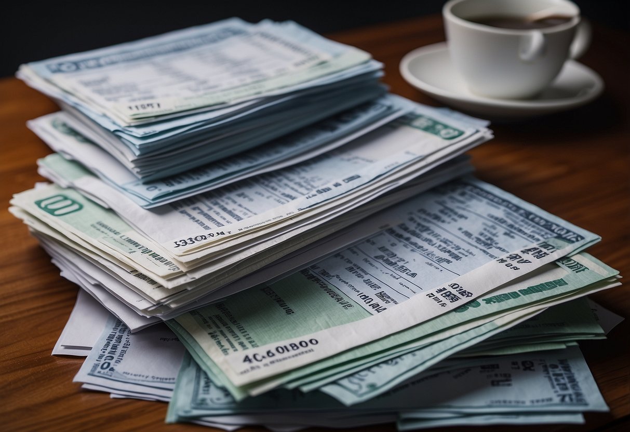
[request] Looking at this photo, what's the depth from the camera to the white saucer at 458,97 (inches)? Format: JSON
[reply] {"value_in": 25.9}
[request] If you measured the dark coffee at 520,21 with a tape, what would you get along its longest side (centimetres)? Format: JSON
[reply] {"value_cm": 7.2}
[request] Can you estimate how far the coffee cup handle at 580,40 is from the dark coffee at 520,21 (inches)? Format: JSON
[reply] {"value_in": 2.3}
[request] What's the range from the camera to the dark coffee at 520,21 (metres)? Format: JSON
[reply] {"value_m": 0.689}
